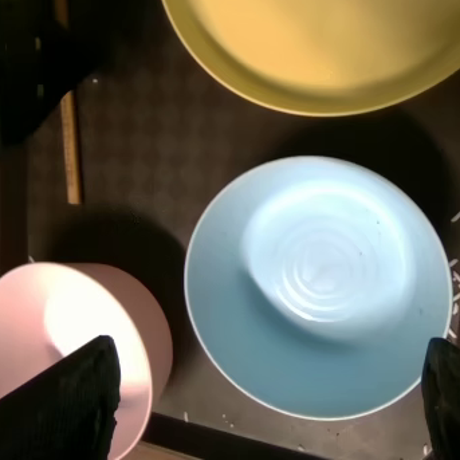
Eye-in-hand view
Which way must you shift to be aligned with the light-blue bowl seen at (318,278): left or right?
right
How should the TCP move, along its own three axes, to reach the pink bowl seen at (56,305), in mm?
left by 140 millimetres, down by 102 millimetres and forward by 165 millimetres
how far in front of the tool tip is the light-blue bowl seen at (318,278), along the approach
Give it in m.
0.131 metres
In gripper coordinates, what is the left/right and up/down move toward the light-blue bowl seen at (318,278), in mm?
right by 28 millimetres and down by 58 millimetres
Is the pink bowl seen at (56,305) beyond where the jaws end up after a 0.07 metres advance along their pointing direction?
yes
